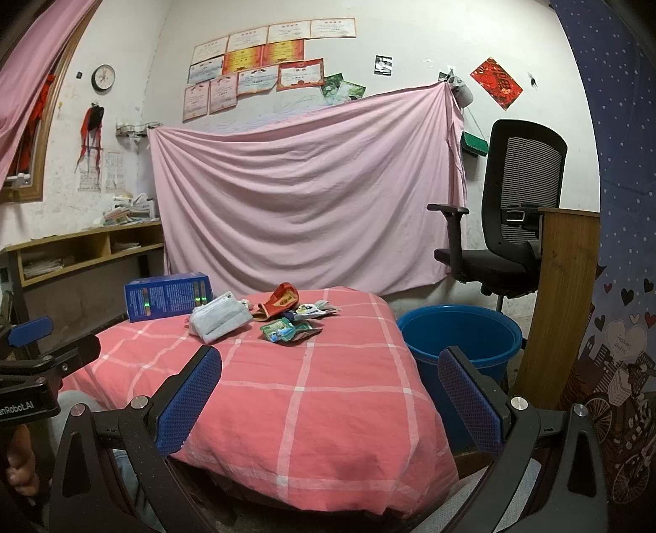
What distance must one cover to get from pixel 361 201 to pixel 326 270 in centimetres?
39.1

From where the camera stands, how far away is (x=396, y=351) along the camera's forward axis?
296 millimetres

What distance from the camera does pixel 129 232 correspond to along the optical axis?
109.4 centimetres

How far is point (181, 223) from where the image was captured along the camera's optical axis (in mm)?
1276

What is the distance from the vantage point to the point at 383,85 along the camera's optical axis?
114.6 cm

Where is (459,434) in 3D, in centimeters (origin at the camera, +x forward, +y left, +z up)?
(35.9, -24.7, -31.2)

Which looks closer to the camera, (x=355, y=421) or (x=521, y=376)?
(x=355, y=421)

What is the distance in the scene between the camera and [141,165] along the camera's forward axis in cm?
130.4

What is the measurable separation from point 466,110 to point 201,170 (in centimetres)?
151.0

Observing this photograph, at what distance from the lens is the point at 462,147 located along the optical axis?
3.791ft

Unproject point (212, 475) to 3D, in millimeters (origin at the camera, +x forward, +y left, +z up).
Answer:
(150, 100, -179)

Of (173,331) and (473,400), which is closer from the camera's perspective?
(473,400)

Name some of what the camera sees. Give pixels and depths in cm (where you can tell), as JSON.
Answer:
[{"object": "bucket", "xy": [460, 341]}, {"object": "wrapper", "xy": [288, 331], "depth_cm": 35.1}]

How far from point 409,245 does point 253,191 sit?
2.769 ft

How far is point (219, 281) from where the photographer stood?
1328 millimetres

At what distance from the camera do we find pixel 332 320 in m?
0.404

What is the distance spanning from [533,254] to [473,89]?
1143 millimetres

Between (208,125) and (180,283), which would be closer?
(180,283)
